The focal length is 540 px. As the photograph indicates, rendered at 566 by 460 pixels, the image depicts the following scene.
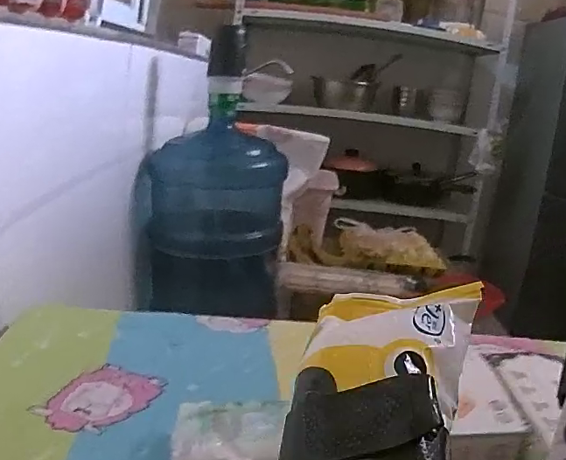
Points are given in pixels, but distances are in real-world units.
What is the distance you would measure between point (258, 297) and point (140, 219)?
0.275m

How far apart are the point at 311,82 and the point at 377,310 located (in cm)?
204.4

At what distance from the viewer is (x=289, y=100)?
6.835 feet

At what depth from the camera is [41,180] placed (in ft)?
1.754

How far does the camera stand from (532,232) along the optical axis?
1835 millimetres

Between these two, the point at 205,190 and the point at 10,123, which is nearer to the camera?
the point at 10,123

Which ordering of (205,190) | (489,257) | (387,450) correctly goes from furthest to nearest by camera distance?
(489,257), (205,190), (387,450)

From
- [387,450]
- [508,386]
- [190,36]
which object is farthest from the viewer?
[190,36]

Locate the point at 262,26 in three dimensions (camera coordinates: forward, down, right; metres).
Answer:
(2.091, -0.830, -0.102)

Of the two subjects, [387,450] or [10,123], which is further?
[10,123]

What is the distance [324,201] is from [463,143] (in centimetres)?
98.6

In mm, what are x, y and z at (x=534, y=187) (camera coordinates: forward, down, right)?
(1869, -190, 925)

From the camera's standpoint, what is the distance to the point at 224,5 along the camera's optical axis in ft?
6.093

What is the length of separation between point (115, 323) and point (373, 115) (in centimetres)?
167.6

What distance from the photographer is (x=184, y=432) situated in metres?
0.264

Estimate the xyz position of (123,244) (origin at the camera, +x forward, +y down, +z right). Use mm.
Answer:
(871, 16, -263)

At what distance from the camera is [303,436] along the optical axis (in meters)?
0.112

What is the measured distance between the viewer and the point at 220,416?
0.273m

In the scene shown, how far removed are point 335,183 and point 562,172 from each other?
892 mm

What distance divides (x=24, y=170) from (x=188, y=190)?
48.0 centimetres

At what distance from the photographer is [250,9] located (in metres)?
1.810

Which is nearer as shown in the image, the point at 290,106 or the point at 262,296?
the point at 262,296

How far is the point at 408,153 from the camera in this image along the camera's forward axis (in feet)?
7.354
